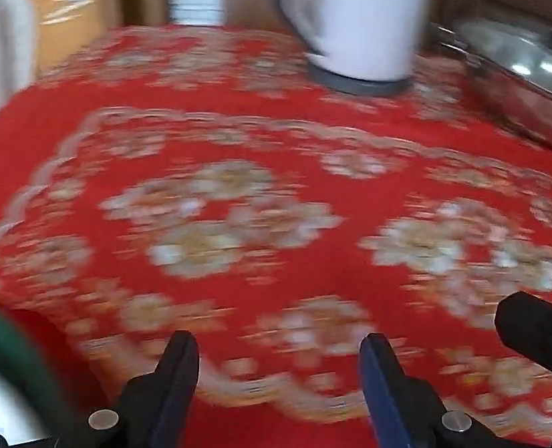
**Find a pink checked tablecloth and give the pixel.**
No pink checked tablecloth in view, so I can't say.

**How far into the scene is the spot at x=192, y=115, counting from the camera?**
About 40.9 centimetres

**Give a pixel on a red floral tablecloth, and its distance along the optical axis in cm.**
x=256, y=223, 30.0 centimetres

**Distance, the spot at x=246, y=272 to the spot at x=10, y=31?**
About 70.1 centimetres

